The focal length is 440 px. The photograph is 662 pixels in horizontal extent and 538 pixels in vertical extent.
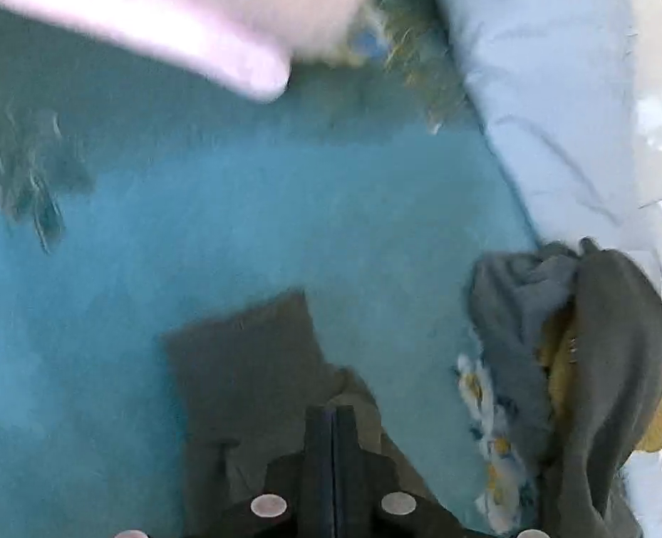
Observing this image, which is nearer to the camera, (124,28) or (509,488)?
(124,28)

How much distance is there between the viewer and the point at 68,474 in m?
0.150

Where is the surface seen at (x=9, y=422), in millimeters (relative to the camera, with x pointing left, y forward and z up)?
(138, 142, -62)

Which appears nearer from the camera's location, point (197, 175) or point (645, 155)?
point (197, 175)

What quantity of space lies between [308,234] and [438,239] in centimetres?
15.3

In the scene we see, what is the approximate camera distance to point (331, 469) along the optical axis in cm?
9.1

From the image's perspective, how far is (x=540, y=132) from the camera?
553mm

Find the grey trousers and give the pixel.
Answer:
(252, 373)

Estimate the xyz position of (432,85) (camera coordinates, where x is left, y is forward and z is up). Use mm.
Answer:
(-130, 522, 239)

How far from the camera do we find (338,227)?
0.314m

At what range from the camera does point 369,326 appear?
0.301 metres

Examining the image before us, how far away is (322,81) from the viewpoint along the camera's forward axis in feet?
1.213

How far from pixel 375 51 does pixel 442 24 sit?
0.278m

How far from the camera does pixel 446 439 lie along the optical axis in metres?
0.314

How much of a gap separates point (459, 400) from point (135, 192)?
288 mm

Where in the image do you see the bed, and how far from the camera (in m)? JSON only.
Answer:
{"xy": [38, 280], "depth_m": 0.173}

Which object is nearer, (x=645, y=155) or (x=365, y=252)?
(x=365, y=252)

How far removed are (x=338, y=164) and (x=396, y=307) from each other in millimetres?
121

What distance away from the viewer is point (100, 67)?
0.757ft
